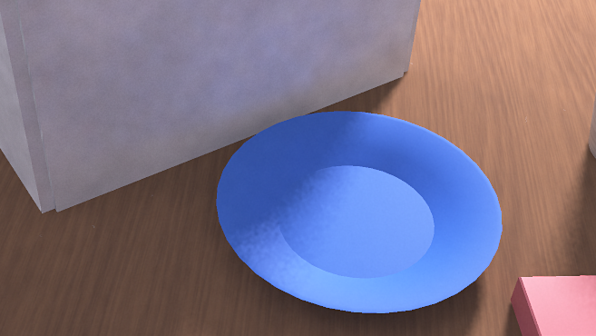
Q: Tell me how far into the scene the point at 408,218 sits, measured from the camera. Report lengths in cm.
A: 48.9 centimeters
Q: Depth of the plate seen at 359,212 from the viewer? Report lengths in cm.
A: 49.1 centimeters
Q: what is distance of the point at 411,54 to the camera
Report lengths in cm.
A: 62.0 centimeters
